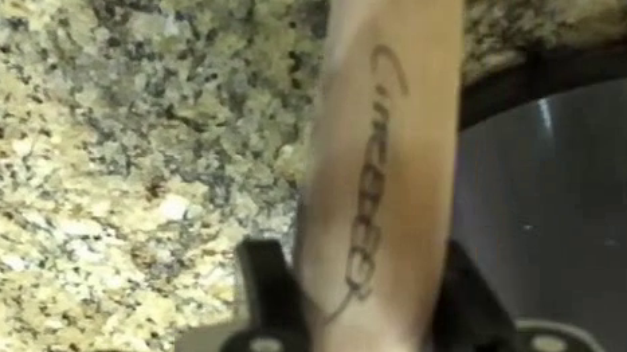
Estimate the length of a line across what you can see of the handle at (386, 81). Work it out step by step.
Actual size ≈ 2.0 cm
Endpoints: (324, 73), (459, 91)
Size in pixels = √((459 - 324)² + (91 - 73)²) = 136 px
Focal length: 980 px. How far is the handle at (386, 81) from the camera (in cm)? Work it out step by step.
Depth = focal length · actual size / size in pixels = 980 · 2.0 / 136 = 14.4 cm
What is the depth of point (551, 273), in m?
0.293
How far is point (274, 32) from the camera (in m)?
0.382
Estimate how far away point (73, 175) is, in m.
0.451
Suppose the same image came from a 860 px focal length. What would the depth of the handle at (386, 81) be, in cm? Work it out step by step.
Depth = focal length · actual size / size in pixels = 860 · 2.0 / 136 = 12.6 cm
